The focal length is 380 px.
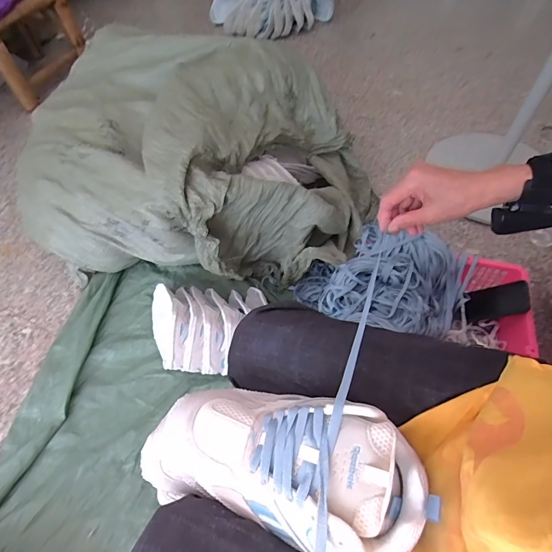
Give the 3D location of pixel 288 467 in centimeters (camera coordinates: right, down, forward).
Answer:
(1.0, 15.7, 30.9)

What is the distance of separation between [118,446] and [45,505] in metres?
0.149

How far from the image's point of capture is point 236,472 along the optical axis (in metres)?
0.327

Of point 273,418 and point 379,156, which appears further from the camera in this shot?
point 379,156

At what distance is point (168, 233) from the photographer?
77.9 cm

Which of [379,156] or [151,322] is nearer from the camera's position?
[151,322]

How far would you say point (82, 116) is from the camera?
2.903 ft

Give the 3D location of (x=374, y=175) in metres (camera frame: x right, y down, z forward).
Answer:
(0.321, -0.329, 1.223)

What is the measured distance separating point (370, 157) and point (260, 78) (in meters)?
0.569

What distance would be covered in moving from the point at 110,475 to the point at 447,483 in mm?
663

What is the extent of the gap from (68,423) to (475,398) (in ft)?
2.536

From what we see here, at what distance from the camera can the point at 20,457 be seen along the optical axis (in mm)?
727

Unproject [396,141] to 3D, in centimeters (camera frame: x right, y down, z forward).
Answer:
(45.0, -50.2, 140.2)

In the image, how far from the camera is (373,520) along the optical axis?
0.280 meters

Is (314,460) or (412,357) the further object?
(412,357)

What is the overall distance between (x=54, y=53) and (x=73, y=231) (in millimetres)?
1183

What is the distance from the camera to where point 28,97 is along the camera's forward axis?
131.8 cm

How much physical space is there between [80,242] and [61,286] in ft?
0.568

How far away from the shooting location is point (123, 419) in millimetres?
781

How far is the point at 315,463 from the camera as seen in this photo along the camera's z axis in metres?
0.301

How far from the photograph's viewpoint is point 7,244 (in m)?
1.042

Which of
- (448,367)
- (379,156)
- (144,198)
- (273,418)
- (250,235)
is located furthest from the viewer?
(379,156)

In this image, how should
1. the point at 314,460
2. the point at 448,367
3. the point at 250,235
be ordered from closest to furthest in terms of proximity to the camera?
the point at 314,460
the point at 448,367
the point at 250,235
